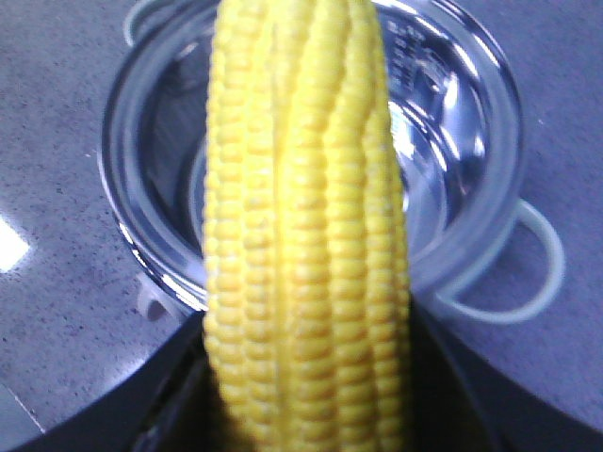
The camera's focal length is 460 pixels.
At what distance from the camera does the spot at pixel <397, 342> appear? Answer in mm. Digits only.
91
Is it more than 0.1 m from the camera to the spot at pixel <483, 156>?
Yes.
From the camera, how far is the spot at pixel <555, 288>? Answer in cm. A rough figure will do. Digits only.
22
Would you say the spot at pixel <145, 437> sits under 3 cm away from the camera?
No.
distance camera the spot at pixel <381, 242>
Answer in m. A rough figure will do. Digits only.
0.09
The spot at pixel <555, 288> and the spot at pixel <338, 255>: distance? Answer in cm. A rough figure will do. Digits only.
18
